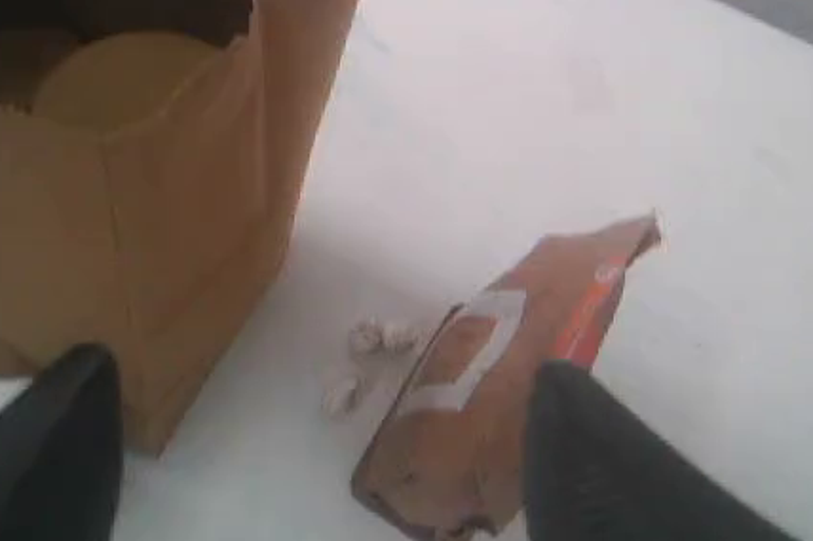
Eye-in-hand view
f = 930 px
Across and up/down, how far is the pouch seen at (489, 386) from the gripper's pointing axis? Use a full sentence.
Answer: The alignment correction needed for the pouch seen at (489, 386) in the gripper's own frame is 63 millimetres right and 130 millimetres down.
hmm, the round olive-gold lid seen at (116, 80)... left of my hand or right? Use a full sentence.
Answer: In the photo, the round olive-gold lid seen at (116, 80) is found to the left of the gripper.
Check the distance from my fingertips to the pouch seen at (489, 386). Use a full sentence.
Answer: The straight-line distance between the gripper tips and the pouch seen at (489, 386) is 256 millimetres.
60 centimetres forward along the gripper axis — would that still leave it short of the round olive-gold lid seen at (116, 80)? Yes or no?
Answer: No
